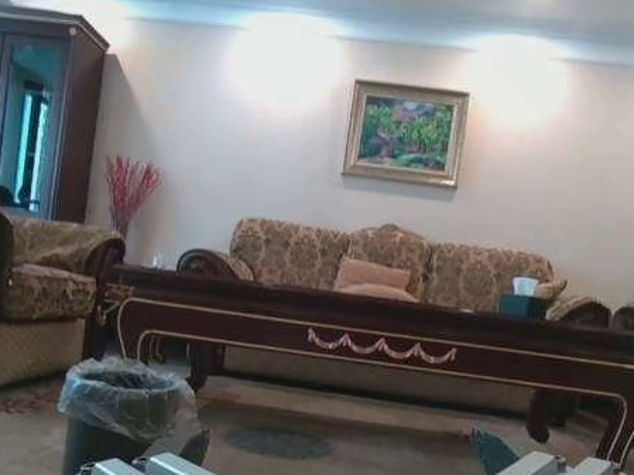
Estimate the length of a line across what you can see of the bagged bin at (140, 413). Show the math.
True size ≈ 27.8 cm
Edge pixels: (65, 441), (192, 394)
Size in the image = √((192 - 65)² + (441 - 394)²) = 135 px
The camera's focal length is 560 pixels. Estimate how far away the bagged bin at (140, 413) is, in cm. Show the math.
Depth = focal length · true size / size in the image = 560 · 27.8 / 135 = 115.3 cm
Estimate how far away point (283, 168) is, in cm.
386.7
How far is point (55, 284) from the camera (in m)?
2.011
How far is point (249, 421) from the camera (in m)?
2.052
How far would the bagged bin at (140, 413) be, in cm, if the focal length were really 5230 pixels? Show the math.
Depth = focal length · true size / size in the image = 5230 · 27.8 / 135 = 1077.0 cm
